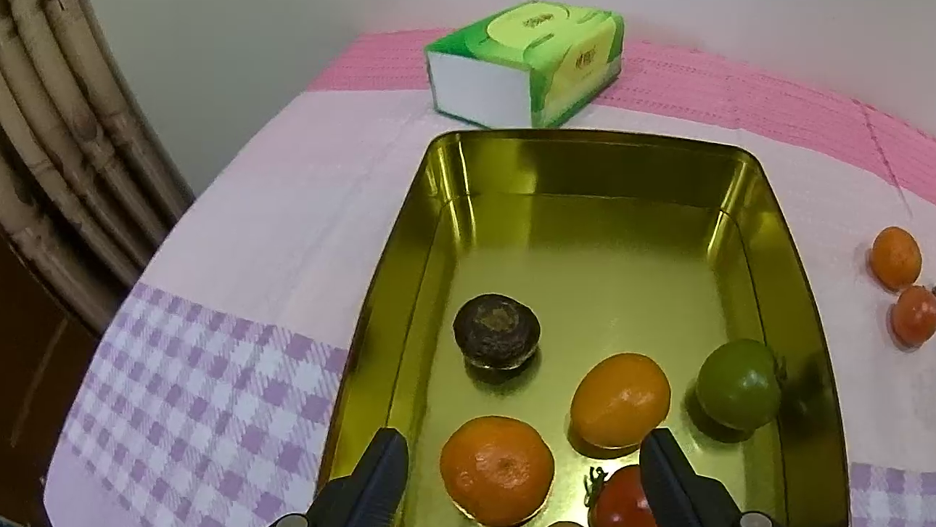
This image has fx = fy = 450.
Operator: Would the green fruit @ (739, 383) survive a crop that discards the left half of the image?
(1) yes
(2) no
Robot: 1
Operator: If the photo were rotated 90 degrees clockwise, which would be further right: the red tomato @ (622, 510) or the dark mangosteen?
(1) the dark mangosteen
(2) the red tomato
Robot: 1
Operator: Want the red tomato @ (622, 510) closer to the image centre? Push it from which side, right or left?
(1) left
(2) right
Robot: 2
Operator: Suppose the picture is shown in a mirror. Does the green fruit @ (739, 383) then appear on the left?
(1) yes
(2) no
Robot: 1
